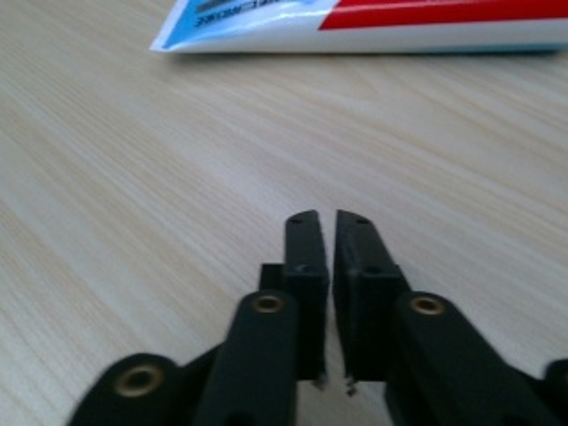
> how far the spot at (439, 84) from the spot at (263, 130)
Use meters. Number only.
0.081
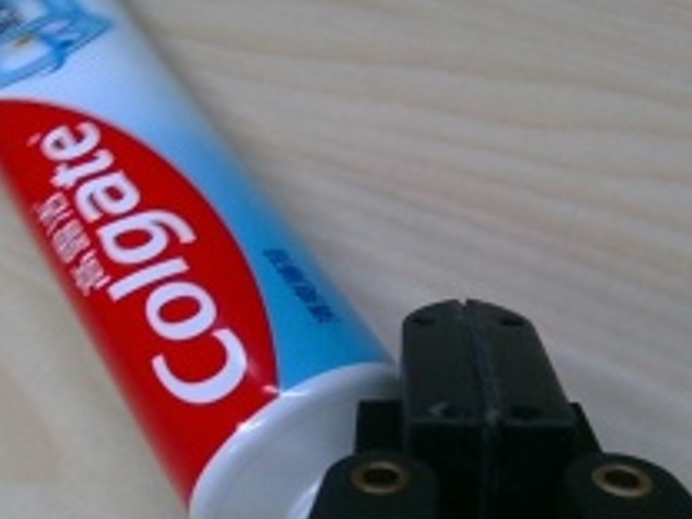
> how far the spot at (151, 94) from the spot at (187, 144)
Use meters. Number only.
0.019
